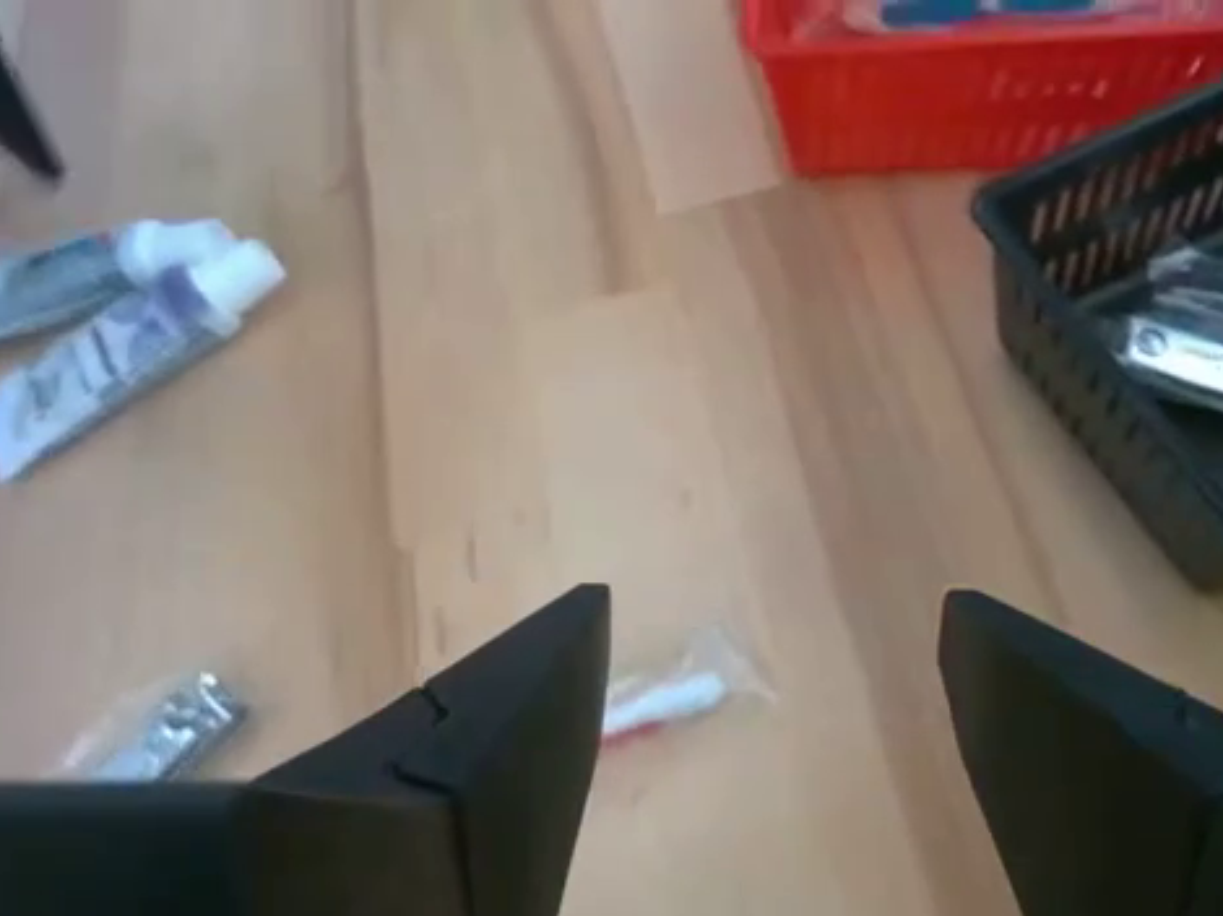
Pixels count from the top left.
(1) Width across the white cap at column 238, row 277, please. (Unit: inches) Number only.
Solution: 0.9
